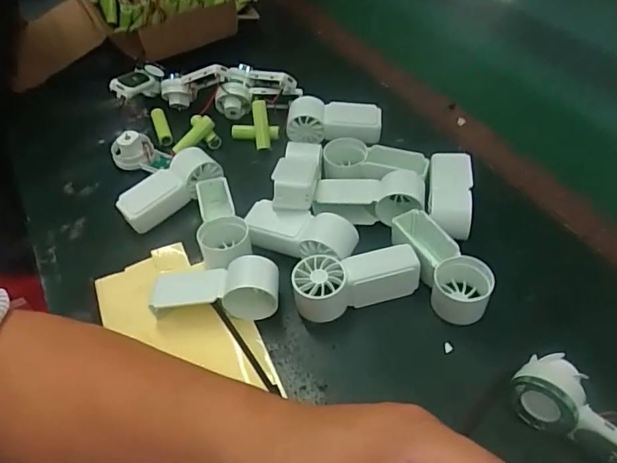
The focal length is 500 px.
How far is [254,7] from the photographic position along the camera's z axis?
0.697 m

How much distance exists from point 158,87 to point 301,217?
0.912ft

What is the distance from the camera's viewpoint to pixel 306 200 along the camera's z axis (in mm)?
398

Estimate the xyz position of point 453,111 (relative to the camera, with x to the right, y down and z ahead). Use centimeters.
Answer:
(15.5, -12.9, 53.3)

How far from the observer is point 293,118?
1.593 ft

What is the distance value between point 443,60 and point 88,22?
0.538 m

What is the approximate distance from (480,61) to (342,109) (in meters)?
0.411

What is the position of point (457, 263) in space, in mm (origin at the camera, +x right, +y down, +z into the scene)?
(109, 23, 363)

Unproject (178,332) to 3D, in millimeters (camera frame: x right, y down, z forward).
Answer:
(-98, 76, 373)

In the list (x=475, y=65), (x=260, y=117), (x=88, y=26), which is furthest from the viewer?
(x=475, y=65)

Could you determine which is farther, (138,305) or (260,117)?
(260,117)

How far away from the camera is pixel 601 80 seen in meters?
0.758

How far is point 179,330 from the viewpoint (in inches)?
14.69

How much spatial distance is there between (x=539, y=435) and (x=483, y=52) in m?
0.655

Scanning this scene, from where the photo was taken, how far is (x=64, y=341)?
11.48 inches

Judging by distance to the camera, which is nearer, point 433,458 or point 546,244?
point 433,458

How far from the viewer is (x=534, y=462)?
304 mm

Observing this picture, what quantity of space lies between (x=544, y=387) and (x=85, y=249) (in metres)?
0.377

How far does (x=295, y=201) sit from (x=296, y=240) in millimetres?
33

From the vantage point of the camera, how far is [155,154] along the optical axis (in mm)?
498

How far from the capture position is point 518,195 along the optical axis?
44.7 cm

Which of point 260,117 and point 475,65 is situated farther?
point 475,65

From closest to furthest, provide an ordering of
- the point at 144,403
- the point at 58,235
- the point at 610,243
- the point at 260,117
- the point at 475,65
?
the point at 144,403 → the point at 610,243 → the point at 58,235 → the point at 260,117 → the point at 475,65
